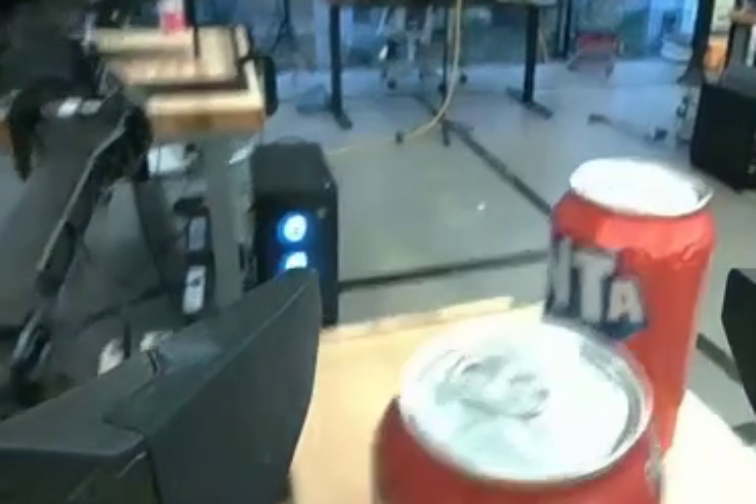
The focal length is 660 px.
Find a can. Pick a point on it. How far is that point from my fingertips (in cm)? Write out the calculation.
Where the fingertips would meet: pixel (541, 301), depth ≈ 10.9 cm
Can: pixel (515, 446), depth ≈ 12.9 cm
Forward = object depth - fingertip depth = 12.9 - 10.9 = 2.0 cm
Right of the fingertips ≈ -0.3 cm
Down from the fingertips ≈ 3.2 cm
Total distance = √(forward² + right² + down²) = √(2.0² + (-0.3)² + 3.2²) = 3.8 cm
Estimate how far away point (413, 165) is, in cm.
356.9
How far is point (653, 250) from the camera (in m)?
0.240
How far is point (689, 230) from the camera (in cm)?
24.3
